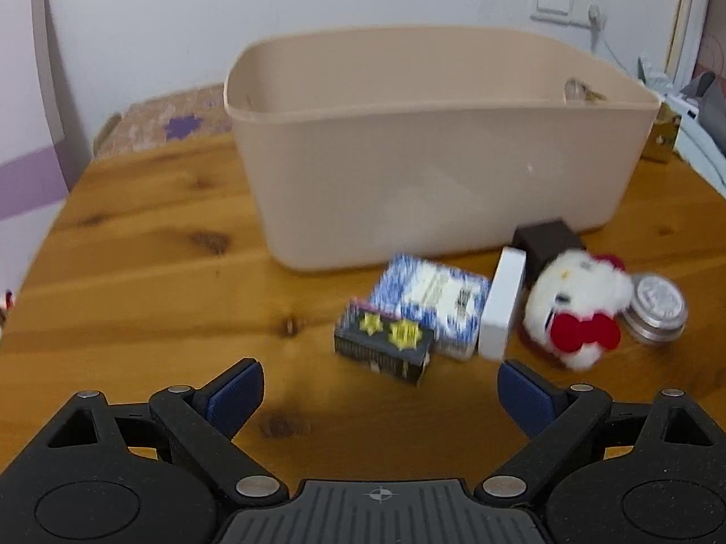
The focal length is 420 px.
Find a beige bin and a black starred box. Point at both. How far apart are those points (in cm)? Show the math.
Beige bin: pixel (381, 141), depth ≈ 20.2 cm
Black starred box: pixel (394, 346), depth ≈ 21.0 cm
Gap in the image plane ≈ 10.3 cm
Depth gap = 21.0 - 20.2 = 0.8 cm
Distance = √(gap in the image plane² + depth gap²) = √(10.3² + 0.8²) = 10.3 cm
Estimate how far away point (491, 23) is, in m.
0.610
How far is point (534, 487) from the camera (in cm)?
6.0
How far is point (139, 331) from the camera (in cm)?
24.3
